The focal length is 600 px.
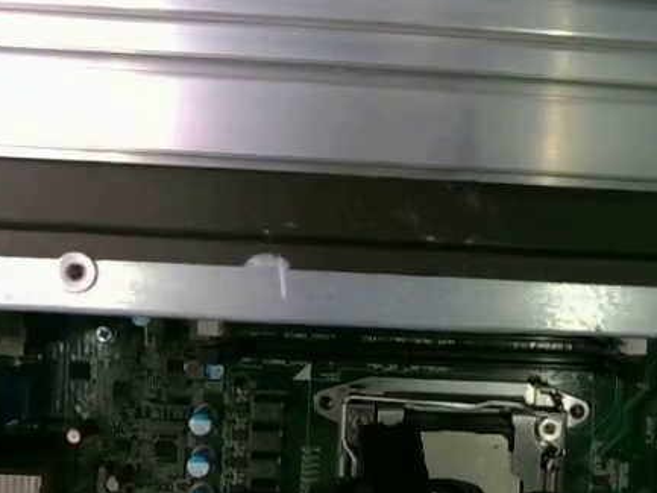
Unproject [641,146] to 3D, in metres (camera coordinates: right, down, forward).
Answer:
(0.134, -0.043, 0.249)

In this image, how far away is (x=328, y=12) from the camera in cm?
23.7

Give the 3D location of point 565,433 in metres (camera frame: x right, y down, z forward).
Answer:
(0.088, 0.070, 0.224)

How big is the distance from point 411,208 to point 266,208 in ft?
0.06

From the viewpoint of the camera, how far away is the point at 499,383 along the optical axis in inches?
8.87

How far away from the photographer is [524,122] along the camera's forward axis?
247mm

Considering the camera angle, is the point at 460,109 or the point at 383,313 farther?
the point at 460,109

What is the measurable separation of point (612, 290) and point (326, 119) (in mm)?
186

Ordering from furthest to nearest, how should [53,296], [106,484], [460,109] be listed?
[460,109]
[106,484]
[53,296]

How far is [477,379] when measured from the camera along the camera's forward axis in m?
0.23

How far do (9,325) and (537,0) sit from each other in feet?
0.75

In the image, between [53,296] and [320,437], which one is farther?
[320,437]

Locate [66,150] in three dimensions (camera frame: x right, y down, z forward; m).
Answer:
(-0.105, -0.039, 0.243)

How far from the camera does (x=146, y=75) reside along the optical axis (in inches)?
9.56

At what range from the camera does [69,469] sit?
8.93 inches

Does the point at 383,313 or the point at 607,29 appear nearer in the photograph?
the point at 383,313

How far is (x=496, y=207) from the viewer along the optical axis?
72 millimetres

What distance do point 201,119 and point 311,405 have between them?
4.80 inches

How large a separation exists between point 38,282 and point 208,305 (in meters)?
0.02

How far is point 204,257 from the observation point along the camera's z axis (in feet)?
0.24

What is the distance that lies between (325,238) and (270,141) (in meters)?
0.18

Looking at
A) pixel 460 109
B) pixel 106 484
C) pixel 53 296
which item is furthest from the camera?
pixel 460 109

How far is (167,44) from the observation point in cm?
24.1
